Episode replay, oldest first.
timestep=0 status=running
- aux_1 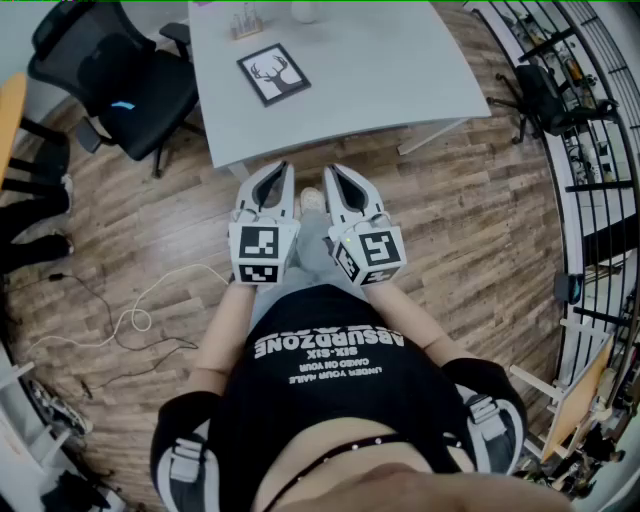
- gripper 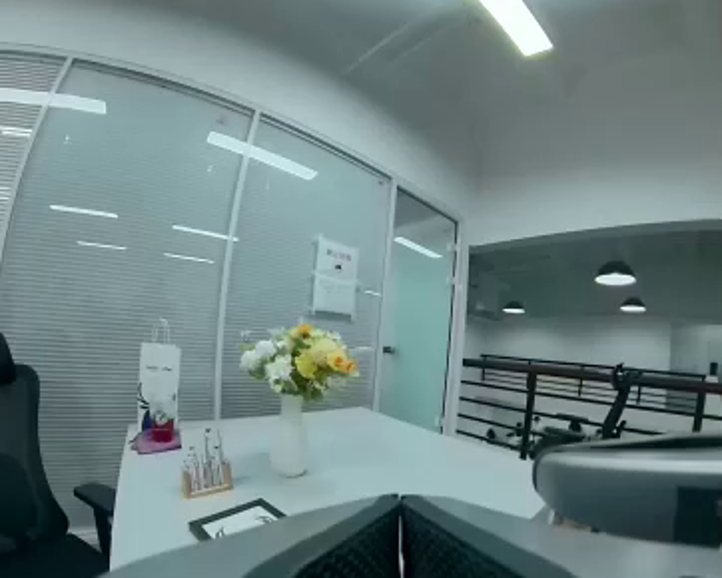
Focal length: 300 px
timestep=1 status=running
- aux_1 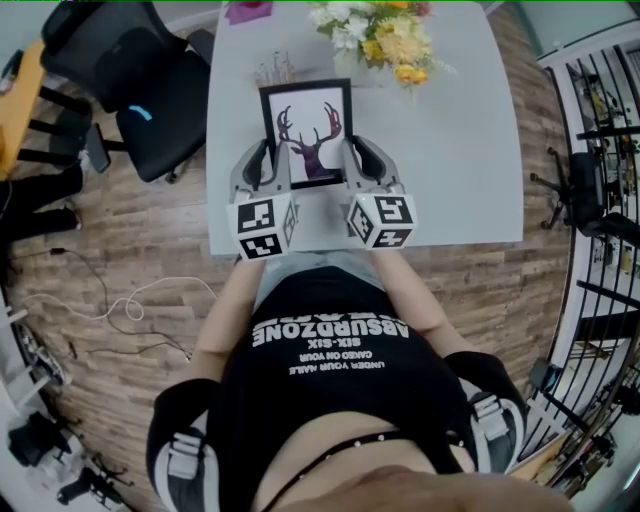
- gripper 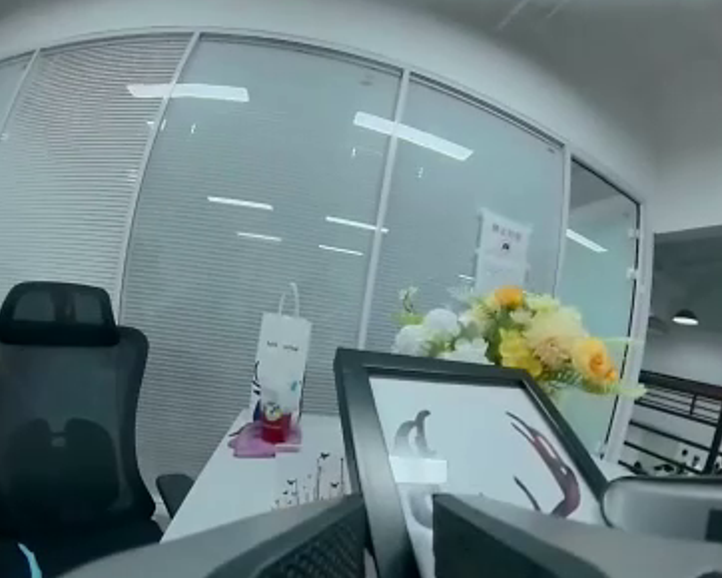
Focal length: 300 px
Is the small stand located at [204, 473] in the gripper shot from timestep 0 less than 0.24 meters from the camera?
nope
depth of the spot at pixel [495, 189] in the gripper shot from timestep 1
1.48 meters
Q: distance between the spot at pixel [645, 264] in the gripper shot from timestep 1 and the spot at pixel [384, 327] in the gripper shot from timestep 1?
2.02 meters
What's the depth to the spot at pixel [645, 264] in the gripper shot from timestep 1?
1.66 meters
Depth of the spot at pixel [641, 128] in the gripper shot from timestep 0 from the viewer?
1.69 meters
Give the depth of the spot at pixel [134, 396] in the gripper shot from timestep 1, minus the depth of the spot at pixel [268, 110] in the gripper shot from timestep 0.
-0.98 meters
